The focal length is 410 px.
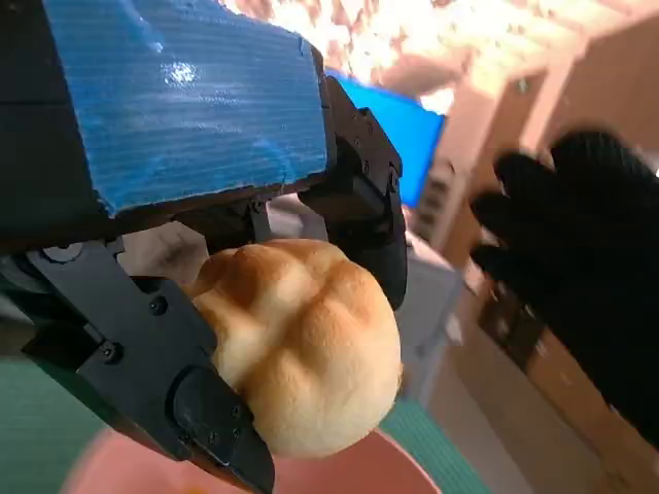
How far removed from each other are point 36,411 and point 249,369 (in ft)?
1.065

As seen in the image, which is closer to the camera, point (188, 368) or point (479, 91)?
point (188, 368)

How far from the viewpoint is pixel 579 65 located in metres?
3.308

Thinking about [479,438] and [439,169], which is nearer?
[479,438]

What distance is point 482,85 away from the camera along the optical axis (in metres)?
4.376

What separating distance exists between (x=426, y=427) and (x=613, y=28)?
377.9 centimetres

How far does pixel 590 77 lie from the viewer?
3.117m

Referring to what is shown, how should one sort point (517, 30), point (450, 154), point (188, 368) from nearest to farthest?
1. point (188, 368)
2. point (517, 30)
3. point (450, 154)

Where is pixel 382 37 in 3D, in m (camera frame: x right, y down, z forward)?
(0.573, -2.236, 4.231)

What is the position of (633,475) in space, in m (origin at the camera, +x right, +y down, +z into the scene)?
(1.323, 0.981, 1.736)

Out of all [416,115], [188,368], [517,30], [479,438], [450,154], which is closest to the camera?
[188,368]

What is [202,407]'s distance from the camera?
0.090m

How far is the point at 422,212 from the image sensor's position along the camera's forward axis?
4835 mm

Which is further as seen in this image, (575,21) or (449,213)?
(449,213)

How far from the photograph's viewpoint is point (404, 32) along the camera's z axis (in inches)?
166.47

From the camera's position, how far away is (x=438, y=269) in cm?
105.4

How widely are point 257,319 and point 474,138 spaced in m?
4.943

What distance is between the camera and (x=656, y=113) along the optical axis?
2.421m

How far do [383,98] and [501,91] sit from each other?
373.8 centimetres

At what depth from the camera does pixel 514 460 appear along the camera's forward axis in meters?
1.846

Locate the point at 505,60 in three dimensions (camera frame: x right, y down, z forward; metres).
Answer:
(1.897, -2.033, 4.294)

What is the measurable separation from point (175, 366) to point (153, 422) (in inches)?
0.45

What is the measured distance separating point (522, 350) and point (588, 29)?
2706 mm
